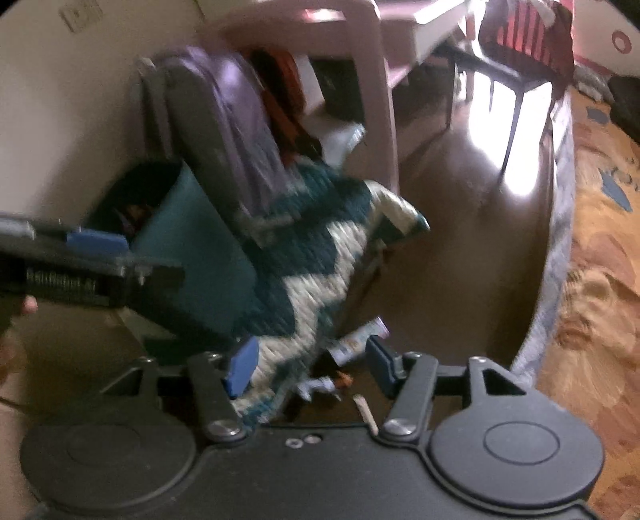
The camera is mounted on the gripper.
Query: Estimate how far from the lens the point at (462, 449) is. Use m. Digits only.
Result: 0.047
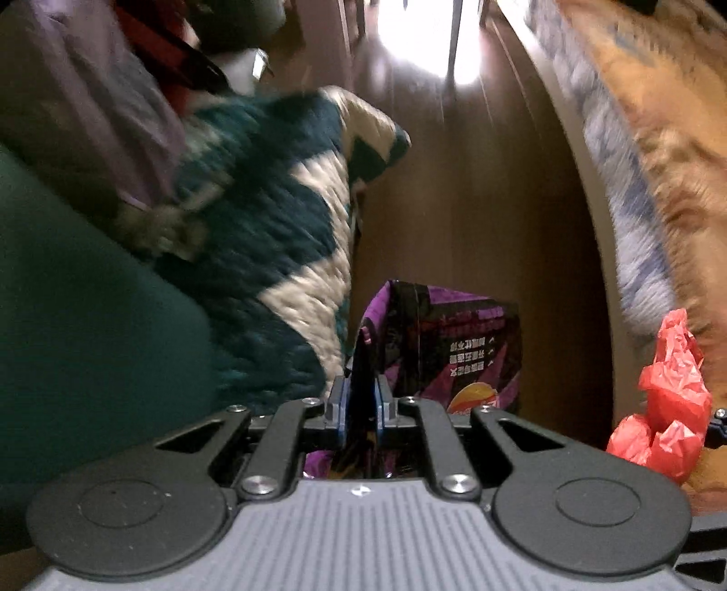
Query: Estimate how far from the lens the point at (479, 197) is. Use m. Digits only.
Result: 0.767
